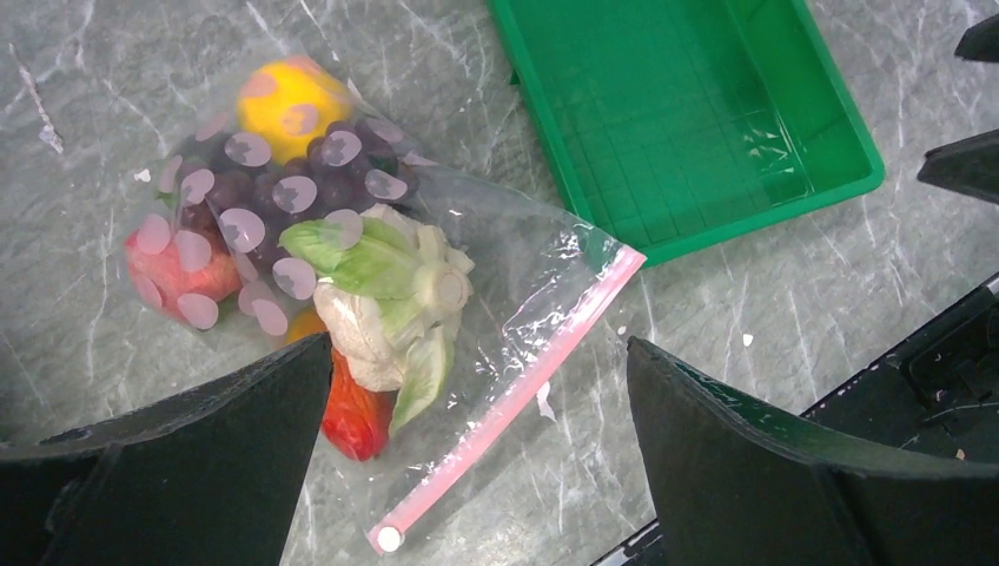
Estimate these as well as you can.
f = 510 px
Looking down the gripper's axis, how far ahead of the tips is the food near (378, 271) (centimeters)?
11.2 cm
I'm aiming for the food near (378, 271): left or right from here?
left
